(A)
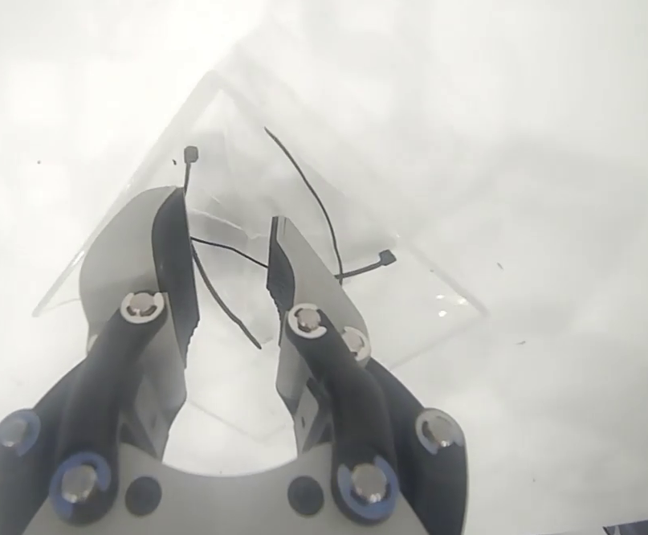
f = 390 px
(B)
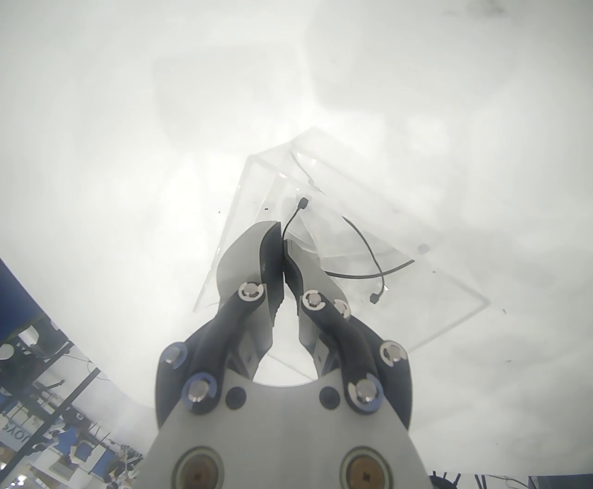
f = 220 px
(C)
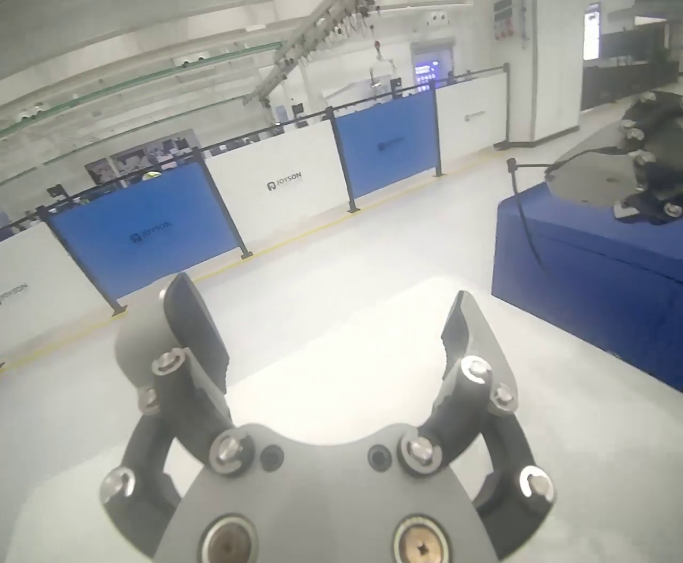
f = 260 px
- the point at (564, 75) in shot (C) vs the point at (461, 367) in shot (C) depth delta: 3177 millimeters
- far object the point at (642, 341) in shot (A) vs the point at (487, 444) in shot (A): the point at (487, 444) in shot (A)
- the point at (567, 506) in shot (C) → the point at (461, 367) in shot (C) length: 353 millimeters
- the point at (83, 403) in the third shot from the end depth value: 66 millimeters
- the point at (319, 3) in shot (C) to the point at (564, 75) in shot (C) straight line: 3828 millimeters
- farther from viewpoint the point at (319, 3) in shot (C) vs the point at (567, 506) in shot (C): the point at (319, 3) in shot (C)
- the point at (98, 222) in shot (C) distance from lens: 2282 millimeters
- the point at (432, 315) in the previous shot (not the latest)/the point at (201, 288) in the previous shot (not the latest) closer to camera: the point at (432, 315) in the previous shot (not the latest)
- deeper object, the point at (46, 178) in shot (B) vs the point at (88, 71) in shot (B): the point at (46, 178) in shot (B)
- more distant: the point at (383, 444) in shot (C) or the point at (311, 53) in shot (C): the point at (311, 53) in shot (C)
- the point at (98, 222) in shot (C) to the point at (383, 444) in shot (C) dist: 3177 millimeters
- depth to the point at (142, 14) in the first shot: 95 millimeters
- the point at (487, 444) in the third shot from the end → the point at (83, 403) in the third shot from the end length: 241 millimeters
